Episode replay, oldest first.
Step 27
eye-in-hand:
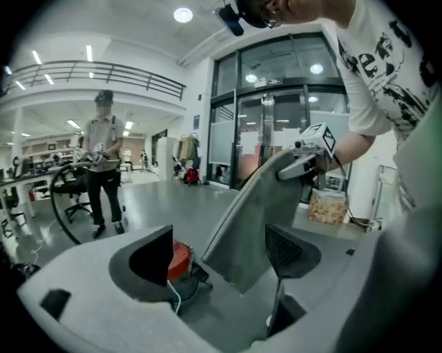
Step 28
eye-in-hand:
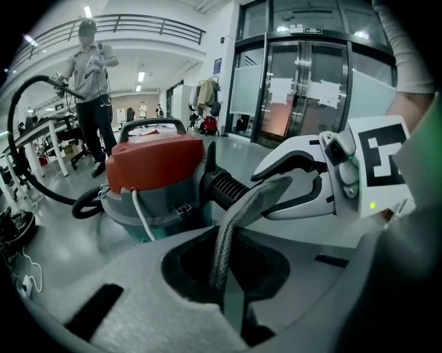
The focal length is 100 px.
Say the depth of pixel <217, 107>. 2.27m
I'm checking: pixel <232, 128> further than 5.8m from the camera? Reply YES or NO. NO
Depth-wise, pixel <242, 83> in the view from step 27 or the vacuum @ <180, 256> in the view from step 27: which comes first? the vacuum @ <180, 256> in the view from step 27
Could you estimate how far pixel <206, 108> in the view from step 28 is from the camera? 2.75m
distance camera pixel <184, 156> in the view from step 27 2.81m
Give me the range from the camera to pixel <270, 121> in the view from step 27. 2.11m
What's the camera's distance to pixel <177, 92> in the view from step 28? 3.09m
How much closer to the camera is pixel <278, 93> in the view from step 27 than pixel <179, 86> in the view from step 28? 1.08m
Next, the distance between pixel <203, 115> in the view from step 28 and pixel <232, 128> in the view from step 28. 0.98m
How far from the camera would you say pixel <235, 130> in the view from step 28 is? 3.02m
